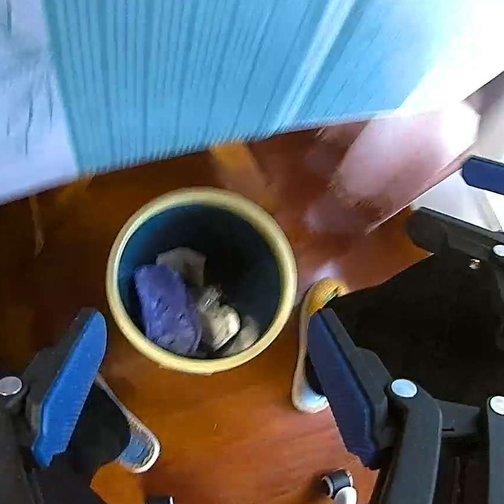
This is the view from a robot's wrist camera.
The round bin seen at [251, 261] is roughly 23.9cm across.
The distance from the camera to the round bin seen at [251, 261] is 56.5cm.
